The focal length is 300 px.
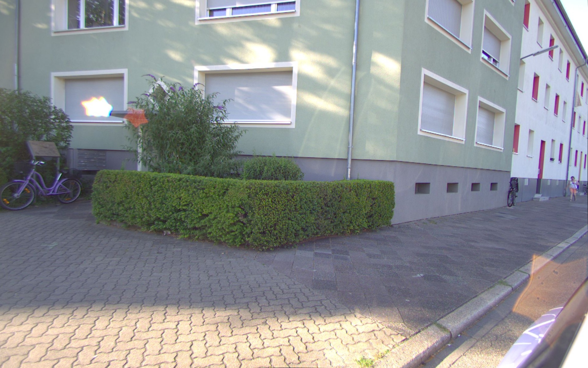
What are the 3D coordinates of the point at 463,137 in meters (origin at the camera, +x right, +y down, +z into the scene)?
(5.71, -1.35, 10.01)

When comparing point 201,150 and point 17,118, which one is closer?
point 201,150

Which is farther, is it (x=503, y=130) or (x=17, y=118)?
(x=503, y=130)

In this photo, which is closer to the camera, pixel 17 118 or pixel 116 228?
pixel 116 228

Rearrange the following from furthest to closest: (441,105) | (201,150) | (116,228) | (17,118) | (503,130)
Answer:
(503,130) → (441,105) → (17,118) → (201,150) → (116,228)

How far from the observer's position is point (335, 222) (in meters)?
5.99

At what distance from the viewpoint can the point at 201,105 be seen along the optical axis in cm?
662

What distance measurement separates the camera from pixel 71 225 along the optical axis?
569 centimetres

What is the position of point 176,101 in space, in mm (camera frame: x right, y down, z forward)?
(-2193, -1477, 5891)

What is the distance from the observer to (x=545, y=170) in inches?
747

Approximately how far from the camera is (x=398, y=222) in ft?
26.1

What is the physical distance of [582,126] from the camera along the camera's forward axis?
1057 inches

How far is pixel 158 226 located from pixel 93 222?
65.4 inches

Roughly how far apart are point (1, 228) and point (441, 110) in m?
11.1

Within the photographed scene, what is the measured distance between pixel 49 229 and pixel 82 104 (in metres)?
6.91

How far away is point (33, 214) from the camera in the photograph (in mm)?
6527

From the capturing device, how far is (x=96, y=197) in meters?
5.73

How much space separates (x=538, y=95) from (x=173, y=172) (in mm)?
20032

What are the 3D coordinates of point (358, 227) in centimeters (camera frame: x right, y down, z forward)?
(149, 98, 663)

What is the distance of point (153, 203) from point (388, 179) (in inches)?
202

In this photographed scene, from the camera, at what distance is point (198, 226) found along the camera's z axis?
529 centimetres

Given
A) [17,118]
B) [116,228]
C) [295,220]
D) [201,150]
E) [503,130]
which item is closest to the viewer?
[295,220]

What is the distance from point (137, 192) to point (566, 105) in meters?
28.4
